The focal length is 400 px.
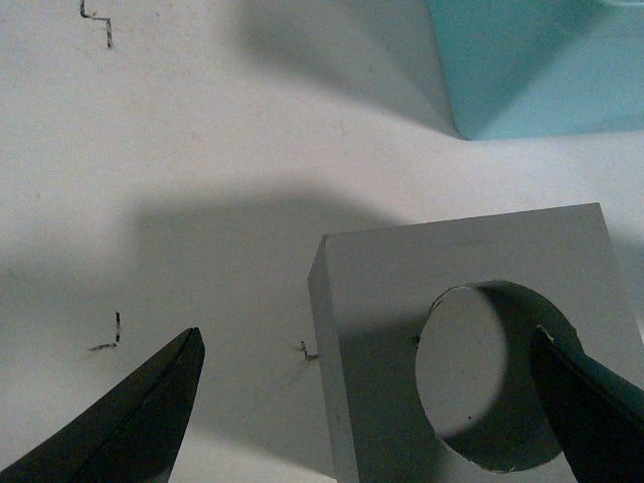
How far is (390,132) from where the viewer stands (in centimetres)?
21.3

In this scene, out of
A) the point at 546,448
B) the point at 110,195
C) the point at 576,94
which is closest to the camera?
the point at 546,448

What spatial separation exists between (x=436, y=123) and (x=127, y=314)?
182mm

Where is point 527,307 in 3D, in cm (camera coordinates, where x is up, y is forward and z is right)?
(-1.8, 12.0, 6.2)

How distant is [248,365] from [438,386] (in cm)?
9.2

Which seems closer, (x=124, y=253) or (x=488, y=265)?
(x=488, y=265)

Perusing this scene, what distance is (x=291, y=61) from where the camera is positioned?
21.7 centimetres

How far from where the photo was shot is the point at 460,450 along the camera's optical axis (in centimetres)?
10.8

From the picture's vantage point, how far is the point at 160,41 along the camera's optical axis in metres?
0.212

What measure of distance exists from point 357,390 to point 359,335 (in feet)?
0.046

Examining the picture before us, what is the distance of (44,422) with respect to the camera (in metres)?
0.167

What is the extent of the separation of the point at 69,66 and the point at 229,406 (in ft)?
0.615

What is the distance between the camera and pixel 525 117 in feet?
0.613

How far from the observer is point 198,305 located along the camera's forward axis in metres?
0.184

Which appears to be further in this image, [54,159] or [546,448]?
[54,159]

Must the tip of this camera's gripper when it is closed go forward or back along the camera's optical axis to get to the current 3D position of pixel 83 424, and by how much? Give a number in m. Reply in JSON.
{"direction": "back", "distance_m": 0.034}

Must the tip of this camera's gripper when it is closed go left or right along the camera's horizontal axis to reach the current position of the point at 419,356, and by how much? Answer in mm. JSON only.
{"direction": "right", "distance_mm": 20}

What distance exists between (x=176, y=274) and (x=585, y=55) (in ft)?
0.602

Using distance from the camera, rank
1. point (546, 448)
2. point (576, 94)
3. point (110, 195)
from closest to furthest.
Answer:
1. point (546, 448)
2. point (576, 94)
3. point (110, 195)

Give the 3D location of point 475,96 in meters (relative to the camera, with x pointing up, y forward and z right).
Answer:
(0.072, 0.189, 0.073)

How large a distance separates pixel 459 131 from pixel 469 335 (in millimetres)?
131

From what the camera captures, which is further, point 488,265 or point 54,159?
point 54,159

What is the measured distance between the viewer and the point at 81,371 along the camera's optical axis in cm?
17.3

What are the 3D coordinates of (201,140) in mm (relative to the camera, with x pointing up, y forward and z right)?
(54, 202, -60)

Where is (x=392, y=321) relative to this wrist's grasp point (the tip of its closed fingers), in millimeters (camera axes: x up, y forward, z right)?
(1, 6, 10)

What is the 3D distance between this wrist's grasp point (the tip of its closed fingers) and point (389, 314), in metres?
0.012

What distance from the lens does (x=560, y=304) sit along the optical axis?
4.45 inches
